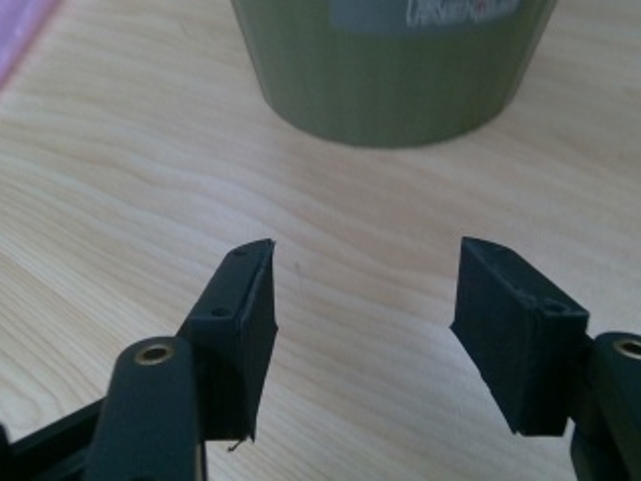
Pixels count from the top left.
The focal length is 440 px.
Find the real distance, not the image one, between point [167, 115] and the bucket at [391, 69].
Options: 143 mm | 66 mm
143 mm
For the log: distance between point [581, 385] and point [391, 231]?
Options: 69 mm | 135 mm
135 mm
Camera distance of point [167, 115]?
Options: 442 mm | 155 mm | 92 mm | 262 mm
262 mm
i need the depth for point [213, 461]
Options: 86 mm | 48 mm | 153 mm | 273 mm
153 mm
